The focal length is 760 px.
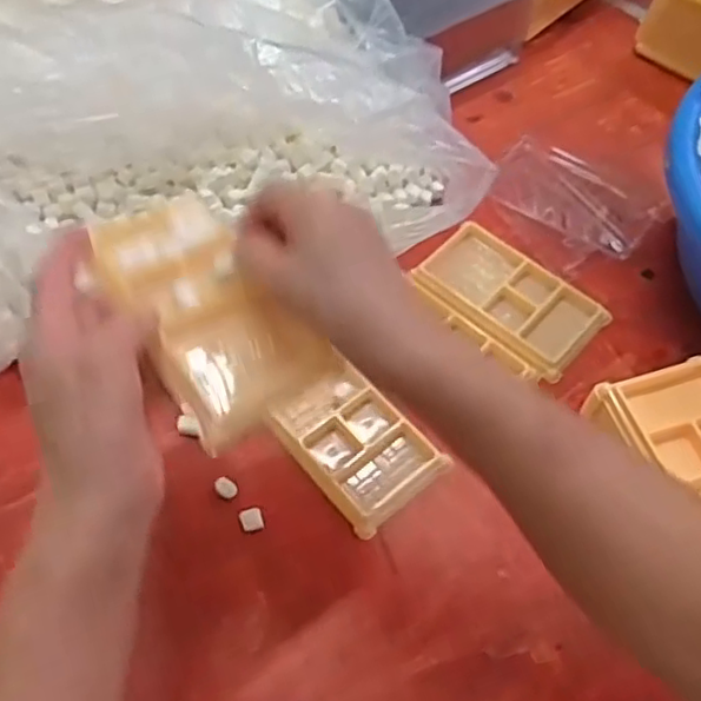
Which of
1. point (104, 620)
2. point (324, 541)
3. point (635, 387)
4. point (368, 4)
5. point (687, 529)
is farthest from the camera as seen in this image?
point (368, 4)

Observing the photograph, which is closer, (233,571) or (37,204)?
(233,571)

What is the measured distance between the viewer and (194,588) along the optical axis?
0.470 m

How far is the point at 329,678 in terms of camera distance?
1.484 ft

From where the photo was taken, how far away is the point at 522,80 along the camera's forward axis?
28.71 inches

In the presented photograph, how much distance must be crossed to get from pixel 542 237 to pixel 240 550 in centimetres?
35.0

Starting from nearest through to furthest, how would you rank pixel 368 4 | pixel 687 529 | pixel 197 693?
1. pixel 687 529
2. pixel 197 693
3. pixel 368 4

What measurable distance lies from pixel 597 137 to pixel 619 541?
1.511ft

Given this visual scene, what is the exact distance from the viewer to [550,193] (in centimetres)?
66.7

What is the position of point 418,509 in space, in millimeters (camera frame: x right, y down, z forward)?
(44, 102, 503)

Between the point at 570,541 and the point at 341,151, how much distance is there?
39.0 centimetres

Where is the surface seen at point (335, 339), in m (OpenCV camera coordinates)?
(-0.007, -0.005, 0.350)

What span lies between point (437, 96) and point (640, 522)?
413mm

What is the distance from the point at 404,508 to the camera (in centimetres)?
50.3

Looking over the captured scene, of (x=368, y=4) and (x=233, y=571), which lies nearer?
(x=233, y=571)

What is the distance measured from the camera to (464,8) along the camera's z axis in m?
0.732

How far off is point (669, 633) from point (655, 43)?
606 millimetres

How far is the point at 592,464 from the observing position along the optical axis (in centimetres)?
33.5

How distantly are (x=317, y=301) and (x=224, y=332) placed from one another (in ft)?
0.204

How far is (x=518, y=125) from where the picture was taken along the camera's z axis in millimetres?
699

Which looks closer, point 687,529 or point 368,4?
point 687,529

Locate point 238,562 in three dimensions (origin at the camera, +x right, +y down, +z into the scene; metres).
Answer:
(-0.070, 0.131, 0.481)

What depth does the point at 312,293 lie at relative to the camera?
1.143ft
